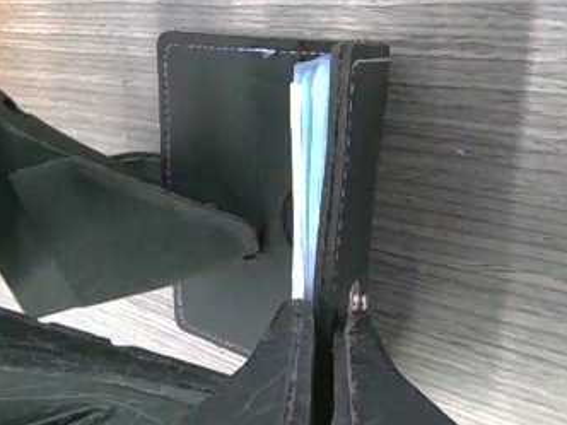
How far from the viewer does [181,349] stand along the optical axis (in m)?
0.277

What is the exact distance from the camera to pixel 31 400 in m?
0.148

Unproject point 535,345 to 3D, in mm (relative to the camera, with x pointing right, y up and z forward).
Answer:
(62, -33, 177)

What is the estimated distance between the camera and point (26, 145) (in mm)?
201

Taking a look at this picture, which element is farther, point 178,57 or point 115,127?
point 115,127

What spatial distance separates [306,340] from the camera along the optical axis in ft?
0.385

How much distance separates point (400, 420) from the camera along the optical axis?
3.32 inches

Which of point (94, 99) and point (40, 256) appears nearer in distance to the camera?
point (40, 256)

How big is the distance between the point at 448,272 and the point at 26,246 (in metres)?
0.120

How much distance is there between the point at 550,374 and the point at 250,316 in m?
0.091

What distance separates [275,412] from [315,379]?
2.0 cm

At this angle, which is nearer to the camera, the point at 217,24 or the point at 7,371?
the point at 7,371

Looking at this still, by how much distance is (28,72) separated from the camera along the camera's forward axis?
0.316 meters

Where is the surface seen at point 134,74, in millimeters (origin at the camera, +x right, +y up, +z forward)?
(-52, 49, 268)

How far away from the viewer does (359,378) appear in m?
0.100

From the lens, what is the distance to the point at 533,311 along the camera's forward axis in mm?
176

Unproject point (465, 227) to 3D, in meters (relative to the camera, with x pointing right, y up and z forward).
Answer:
(0.047, -0.004, 0.186)

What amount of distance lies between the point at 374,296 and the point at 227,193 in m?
0.053

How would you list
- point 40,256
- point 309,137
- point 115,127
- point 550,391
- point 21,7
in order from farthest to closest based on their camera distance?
point 21,7 → point 115,127 → point 40,256 → point 550,391 → point 309,137

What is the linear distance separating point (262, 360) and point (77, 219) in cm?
11.7

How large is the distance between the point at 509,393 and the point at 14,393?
11.7 centimetres

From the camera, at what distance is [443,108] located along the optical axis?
0.184 metres

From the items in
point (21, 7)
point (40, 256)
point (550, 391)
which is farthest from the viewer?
point (21, 7)
